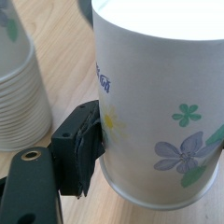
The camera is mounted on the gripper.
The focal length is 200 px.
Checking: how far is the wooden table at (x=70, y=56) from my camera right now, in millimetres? 301 mm.
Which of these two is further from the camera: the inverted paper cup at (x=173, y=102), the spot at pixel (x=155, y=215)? The spot at pixel (x=155, y=215).
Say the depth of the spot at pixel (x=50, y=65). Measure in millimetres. 288 mm.
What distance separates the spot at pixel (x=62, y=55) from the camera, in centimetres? 30.1 cm.
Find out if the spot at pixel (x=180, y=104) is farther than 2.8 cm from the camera Yes.
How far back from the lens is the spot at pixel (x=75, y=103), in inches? 10.0 in.
